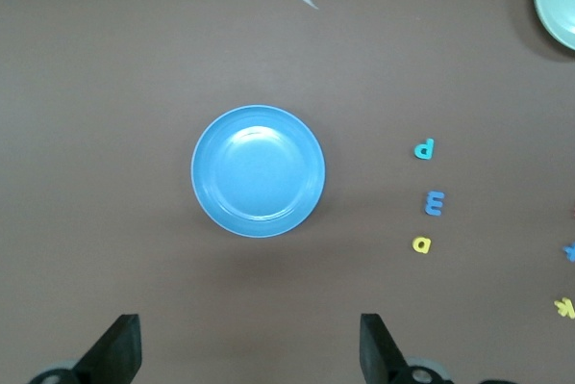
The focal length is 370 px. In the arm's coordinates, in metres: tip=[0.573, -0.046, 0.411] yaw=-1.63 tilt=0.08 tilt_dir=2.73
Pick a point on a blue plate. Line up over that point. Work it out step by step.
Blue plate: pixel (258, 166)
Going straight down, the gripper lands at: (275, 179)
Offset right in the image ≈ -0.026 m
Offset up in the image ≈ 0.019 m
Image right, in the arm's axes = (cos(yaw), sin(yaw)) = (cos(-1.63), sin(-1.63)) = (-0.059, -0.998)
Image up, in the arm's axes = (-sin(yaw), cos(yaw)) = (0.998, -0.059)
Move = offset right × image right + offset up × image up = -0.026 × (-0.059, -0.998) + 0.019 × (0.998, -0.059) = (0.020, 0.025) m
Goal = tip + move = (0.573, -0.046) + (0.020, 0.025) = (0.593, -0.021) m
Distance to move = √(0.020² + 0.025²) = 0.032 m
Lined up before moving (within 0.02 m)? 0.032 ≥ 0.02, so no
